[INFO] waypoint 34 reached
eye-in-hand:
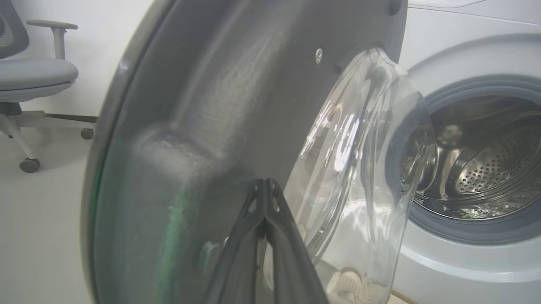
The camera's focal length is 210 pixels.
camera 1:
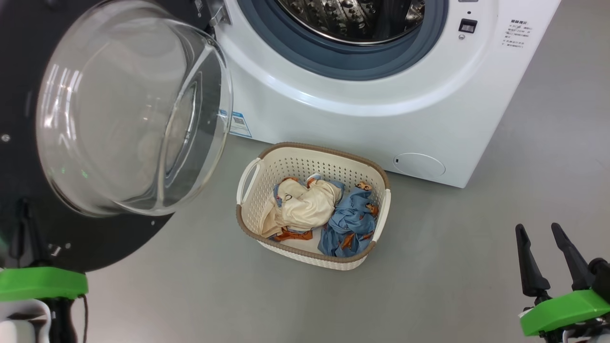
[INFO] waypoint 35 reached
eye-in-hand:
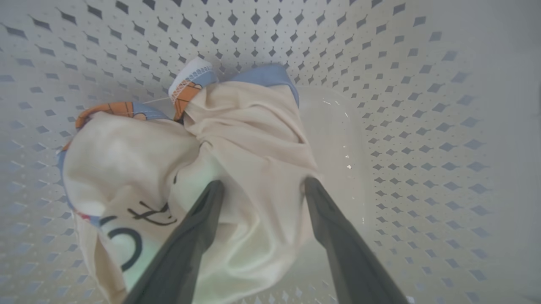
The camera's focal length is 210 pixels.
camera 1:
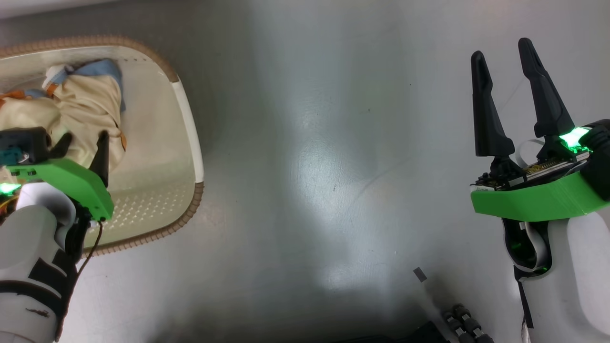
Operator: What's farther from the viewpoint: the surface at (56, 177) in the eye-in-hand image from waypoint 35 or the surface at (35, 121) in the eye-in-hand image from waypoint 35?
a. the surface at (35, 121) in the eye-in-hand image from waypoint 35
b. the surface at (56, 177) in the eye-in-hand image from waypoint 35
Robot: b
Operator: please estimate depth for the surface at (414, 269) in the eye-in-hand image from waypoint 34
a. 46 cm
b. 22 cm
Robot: a
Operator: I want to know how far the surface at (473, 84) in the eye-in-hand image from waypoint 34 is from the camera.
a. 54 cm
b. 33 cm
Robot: b
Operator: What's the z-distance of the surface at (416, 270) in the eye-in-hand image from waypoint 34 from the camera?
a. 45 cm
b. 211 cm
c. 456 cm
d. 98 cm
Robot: a
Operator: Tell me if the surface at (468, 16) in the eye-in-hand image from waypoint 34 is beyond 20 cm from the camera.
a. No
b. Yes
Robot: b
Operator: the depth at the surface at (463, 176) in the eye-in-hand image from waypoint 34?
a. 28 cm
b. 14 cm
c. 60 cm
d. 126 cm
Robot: c
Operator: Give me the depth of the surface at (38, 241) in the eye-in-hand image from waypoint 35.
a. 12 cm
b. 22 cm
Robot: a
